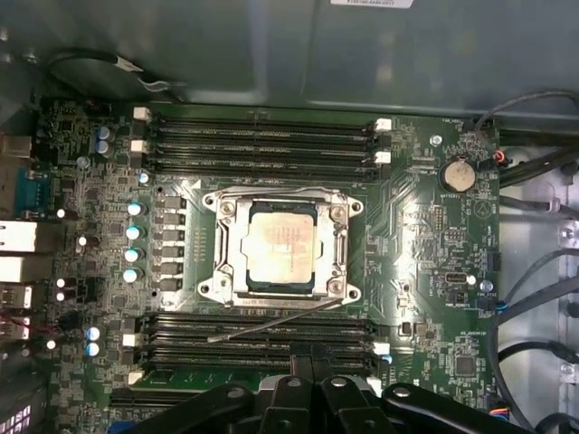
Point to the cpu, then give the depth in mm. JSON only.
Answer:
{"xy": [282, 245], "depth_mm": 224}

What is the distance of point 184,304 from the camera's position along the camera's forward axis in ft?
0.749

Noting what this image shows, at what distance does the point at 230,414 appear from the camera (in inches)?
3.95

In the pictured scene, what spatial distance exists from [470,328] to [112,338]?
0.232 meters

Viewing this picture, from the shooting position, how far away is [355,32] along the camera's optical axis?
0.503ft

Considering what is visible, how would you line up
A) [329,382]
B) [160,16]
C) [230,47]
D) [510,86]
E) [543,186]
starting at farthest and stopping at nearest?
[543,186], [510,86], [230,47], [160,16], [329,382]

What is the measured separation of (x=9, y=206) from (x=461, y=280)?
0.283m

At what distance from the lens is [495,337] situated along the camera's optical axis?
0.751 feet

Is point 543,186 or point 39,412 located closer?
point 39,412

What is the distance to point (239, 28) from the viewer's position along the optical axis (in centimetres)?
15.5

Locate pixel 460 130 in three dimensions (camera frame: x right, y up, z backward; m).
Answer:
(0.115, 0.061, -0.240)

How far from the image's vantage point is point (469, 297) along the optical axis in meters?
0.235

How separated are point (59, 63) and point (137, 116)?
0.152 ft

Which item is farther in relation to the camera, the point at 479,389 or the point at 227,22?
the point at 479,389

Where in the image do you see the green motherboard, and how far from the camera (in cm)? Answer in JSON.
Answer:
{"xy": [425, 235], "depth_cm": 23.6}

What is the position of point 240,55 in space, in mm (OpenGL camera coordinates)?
(-25, 83, -178)

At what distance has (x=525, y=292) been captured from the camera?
9.85 inches

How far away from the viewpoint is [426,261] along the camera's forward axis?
0.235 metres

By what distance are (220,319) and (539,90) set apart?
0.759ft
